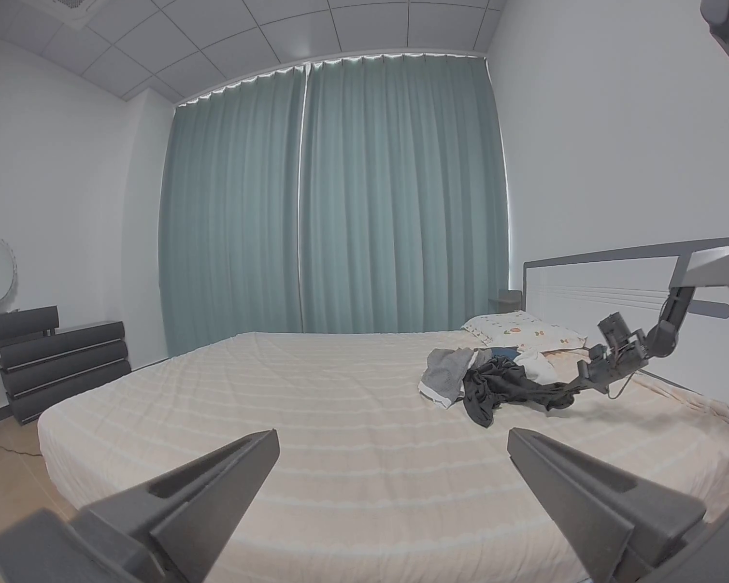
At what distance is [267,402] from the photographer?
671mm

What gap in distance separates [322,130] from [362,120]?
344 millimetres

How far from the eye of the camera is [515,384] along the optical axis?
590 millimetres

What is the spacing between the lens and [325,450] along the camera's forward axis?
454mm

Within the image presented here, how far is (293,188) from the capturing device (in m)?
2.03

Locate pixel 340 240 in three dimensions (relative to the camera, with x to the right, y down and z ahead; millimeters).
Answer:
(-192, -409, 1999)

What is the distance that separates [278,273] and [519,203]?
1.97m

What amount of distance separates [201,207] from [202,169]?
0.40m

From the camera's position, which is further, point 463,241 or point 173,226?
point 173,226

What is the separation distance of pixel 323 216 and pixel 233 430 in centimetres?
175.7

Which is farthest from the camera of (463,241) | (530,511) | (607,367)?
(463,241)

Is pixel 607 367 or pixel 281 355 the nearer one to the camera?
pixel 607 367

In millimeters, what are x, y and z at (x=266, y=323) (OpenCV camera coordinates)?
(-859, 272, 2122)

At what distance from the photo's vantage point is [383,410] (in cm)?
61.1

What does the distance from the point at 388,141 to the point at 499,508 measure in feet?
7.45

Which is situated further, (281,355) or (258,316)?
(258,316)

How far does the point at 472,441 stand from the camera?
438 millimetres

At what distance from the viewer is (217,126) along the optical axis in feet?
6.95

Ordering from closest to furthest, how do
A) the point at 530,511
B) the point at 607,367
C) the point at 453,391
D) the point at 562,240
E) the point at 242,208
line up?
the point at 530,511 < the point at 607,367 < the point at 453,391 < the point at 562,240 < the point at 242,208

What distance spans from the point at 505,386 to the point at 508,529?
0.43 m

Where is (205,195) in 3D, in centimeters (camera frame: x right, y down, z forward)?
(-153.3, -92.9, 215.3)

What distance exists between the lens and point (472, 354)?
68.0cm

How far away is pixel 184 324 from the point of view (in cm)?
226.5
